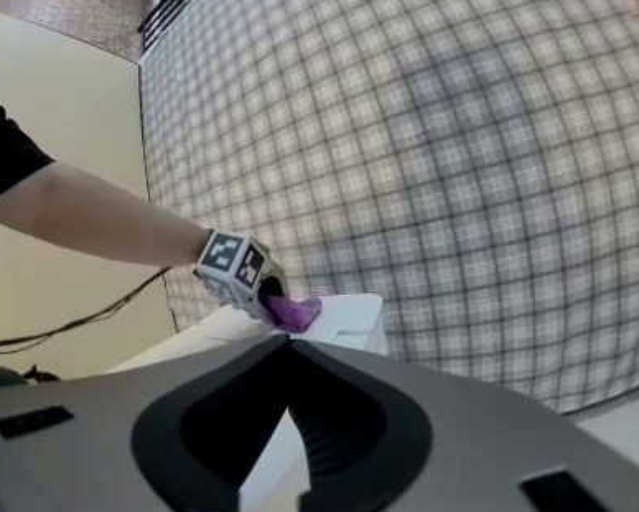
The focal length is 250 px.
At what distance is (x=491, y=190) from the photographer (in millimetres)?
458

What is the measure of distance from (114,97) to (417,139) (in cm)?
138.0

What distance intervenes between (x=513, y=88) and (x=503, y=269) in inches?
15.27

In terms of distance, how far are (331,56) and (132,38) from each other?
11.575 feet

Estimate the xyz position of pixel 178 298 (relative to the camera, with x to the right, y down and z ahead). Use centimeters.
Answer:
(-64.9, 21.6, 106.3)

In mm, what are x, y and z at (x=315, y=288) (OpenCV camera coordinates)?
(-11, 90, 678)

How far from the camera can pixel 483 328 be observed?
52.3 centimetres

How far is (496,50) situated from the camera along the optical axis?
14.58 inches

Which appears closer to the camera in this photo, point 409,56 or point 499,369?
point 409,56

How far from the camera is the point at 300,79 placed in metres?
0.56

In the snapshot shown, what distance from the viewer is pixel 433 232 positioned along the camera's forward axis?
52.8cm

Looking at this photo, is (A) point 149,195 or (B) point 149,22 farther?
(B) point 149,22

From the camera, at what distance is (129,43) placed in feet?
6.15

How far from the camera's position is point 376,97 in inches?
19.85

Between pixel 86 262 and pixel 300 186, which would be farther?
pixel 86 262

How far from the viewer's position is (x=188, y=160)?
839 mm

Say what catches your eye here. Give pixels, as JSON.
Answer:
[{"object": "thin cable", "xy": [51, 333]}]

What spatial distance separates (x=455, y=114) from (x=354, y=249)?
38.5 centimetres
